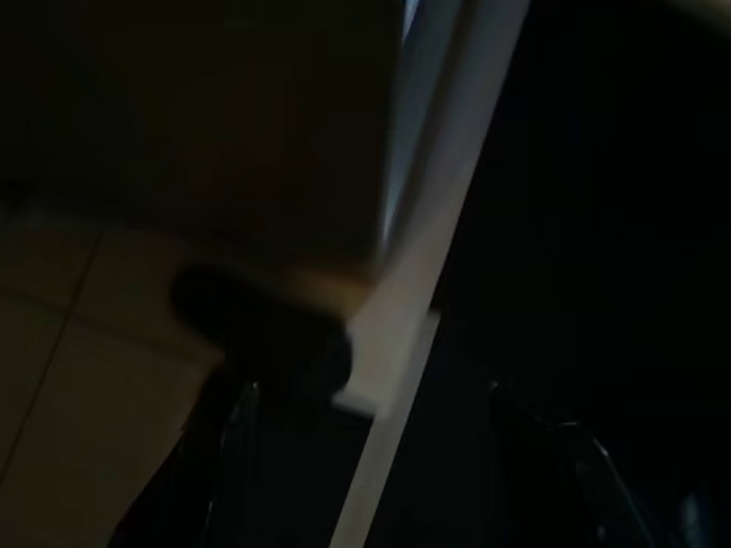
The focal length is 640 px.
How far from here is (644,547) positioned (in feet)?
0.23

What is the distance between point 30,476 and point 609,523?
62.5 cm

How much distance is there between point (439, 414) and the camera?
0.58 meters

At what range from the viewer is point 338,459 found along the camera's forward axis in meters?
0.58

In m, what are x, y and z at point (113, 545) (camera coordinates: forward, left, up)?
(0.067, 0.028, -0.030)

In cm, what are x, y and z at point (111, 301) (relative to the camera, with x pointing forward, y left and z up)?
(60.0, 24.4, -2.6)

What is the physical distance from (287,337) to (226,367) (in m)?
0.06

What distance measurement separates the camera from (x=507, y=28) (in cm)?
65.6

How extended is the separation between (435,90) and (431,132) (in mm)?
43

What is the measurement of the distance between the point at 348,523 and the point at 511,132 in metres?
0.40

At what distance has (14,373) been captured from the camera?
23.13 inches

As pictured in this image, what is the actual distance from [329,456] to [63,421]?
25.4 centimetres

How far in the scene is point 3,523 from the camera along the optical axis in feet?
1.84

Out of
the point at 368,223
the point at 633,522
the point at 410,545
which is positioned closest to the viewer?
the point at 633,522

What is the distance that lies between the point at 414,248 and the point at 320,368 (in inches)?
5.69

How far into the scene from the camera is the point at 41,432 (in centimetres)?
57.8

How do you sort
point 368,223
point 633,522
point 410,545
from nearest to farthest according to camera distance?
point 633,522, point 368,223, point 410,545

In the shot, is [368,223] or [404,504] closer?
[368,223]

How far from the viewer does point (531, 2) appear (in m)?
0.67

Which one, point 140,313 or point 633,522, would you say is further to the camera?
point 140,313

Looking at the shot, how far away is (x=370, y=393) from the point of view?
1.925 ft

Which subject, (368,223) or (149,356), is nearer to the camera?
(368,223)

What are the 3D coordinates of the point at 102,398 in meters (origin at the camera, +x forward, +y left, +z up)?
(0.584, 0.248, -0.118)
